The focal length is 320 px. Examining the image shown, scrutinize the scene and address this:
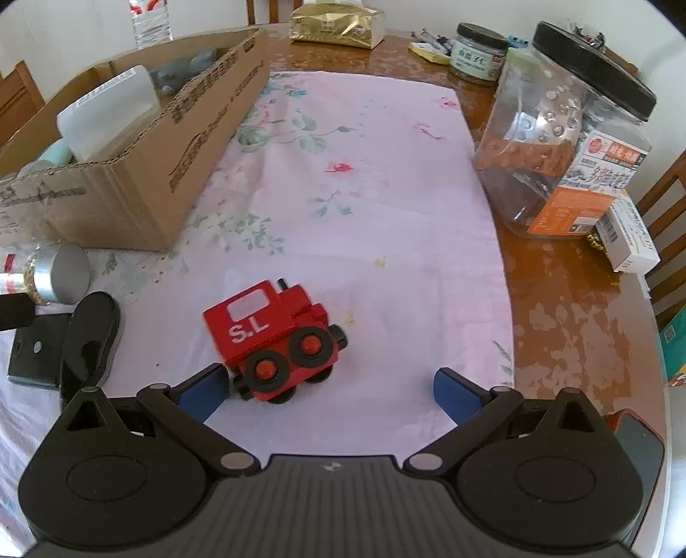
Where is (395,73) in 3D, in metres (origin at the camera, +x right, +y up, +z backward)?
(0.077, 0.271, -0.318)

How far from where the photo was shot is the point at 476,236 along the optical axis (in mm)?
192

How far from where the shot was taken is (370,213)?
0.198m

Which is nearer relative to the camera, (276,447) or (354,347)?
(276,447)

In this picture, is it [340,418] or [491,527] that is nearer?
[491,527]

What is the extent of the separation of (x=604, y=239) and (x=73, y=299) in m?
0.380

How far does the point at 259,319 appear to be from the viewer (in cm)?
12.4

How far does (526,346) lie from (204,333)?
18.0 cm

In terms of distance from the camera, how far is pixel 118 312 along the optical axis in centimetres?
15.3

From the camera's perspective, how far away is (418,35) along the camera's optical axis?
0.413 metres

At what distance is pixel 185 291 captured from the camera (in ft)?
0.558

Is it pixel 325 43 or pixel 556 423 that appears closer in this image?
pixel 556 423

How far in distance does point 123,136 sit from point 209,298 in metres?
0.165

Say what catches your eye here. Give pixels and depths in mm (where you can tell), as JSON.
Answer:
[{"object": "bare wooden table", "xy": [570, 300], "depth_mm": 174}, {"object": "red toy train", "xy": [274, 338], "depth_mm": 120}, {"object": "black lid", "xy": [594, 70]}, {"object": "gold tissue pack", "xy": [338, 23], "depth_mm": 334}]

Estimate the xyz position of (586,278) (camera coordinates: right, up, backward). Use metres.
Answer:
(0.191, 0.012, -0.184)

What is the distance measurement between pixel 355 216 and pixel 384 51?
0.356 metres

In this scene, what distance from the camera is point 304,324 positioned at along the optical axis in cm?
12.6

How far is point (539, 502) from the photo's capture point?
0.038 m
